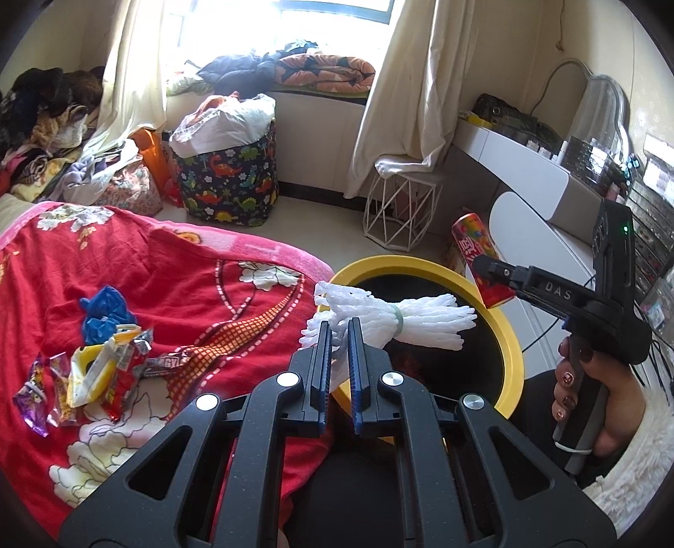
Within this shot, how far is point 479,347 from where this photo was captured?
326 mm

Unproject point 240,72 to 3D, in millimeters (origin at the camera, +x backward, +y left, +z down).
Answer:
(-1022, 514, -1043)

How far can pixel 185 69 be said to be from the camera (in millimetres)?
1150

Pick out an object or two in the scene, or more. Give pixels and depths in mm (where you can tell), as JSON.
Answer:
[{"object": "yellow-rimmed bin", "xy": [512, 337], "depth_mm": 282}, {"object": "crumpled blue bag", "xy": [103, 306]}, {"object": "red candy tube", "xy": [478, 257], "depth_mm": 210}]

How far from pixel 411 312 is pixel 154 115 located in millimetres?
1762

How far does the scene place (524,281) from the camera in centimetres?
14.8

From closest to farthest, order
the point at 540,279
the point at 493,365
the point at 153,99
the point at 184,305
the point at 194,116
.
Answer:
the point at 540,279
the point at 184,305
the point at 493,365
the point at 194,116
the point at 153,99

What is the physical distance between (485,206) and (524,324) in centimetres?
107.5

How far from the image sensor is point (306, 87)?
3.672ft

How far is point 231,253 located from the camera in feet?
1.051

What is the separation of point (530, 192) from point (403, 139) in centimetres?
76.3

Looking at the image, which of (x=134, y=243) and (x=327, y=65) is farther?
(x=327, y=65)

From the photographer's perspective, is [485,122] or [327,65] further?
[327,65]

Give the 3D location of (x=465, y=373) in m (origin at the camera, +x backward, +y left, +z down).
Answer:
(-0.336, -0.195, 0.159)

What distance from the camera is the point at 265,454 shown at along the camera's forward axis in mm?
47

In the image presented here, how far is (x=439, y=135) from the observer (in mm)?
985

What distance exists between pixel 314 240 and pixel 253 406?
121.0 centimetres

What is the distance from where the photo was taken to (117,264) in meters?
0.248
